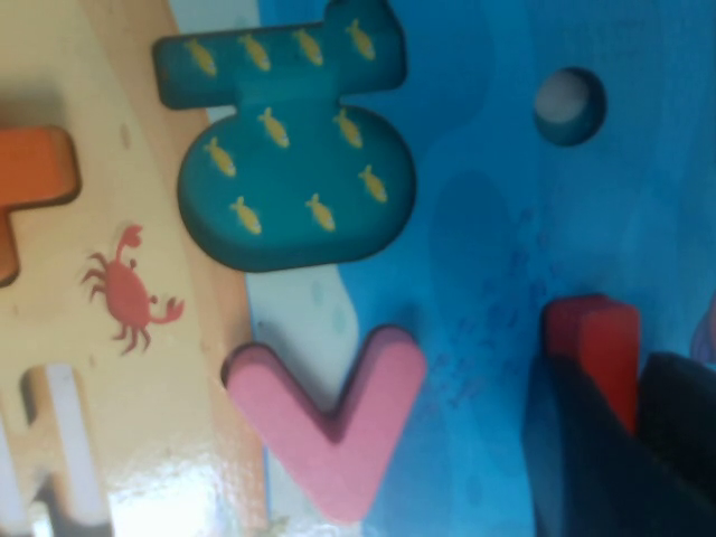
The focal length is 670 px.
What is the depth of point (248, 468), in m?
0.13
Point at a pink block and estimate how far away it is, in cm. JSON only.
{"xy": [337, 455], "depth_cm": 12.4}
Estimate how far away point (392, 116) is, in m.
0.12
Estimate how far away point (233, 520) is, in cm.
13.0
